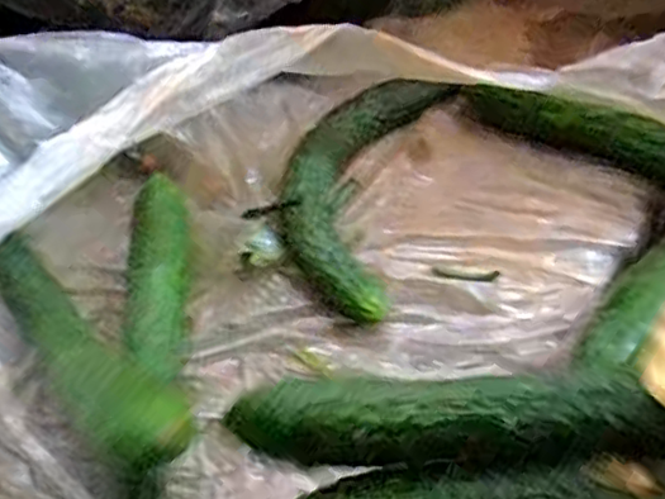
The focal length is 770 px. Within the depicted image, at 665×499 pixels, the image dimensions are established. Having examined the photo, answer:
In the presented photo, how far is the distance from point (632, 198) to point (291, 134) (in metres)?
0.244

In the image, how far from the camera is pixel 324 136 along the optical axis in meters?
0.534

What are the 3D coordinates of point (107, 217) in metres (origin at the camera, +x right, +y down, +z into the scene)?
(-0.153, -0.022, 0.529)

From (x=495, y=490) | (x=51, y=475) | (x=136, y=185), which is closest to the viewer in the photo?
(x=495, y=490)

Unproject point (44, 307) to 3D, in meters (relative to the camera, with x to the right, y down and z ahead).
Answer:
(-0.162, 0.033, 0.440)

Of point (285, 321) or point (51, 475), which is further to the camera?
point (285, 321)

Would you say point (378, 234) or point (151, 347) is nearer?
point (151, 347)

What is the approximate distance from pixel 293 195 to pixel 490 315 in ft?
0.483

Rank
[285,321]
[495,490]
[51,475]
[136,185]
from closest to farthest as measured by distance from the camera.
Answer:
1. [495,490]
2. [51,475]
3. [285,321]
4. [136,185]

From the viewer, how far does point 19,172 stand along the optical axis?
16.96 inches

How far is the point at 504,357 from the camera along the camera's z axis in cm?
45.6

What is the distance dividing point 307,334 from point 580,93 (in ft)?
0.782

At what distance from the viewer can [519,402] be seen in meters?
0.280

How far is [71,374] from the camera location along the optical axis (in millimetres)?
378

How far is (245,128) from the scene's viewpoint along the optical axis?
1.780 ft

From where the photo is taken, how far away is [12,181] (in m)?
0.427

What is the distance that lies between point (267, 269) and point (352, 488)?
0.206 metres

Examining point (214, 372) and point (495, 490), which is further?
point (214, 372)

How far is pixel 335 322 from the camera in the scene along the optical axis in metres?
0.476

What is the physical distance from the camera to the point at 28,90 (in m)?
0.475

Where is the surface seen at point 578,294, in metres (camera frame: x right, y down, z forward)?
(0.154, 0.028, 0.477)

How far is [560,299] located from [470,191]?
104mm

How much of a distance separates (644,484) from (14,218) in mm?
331
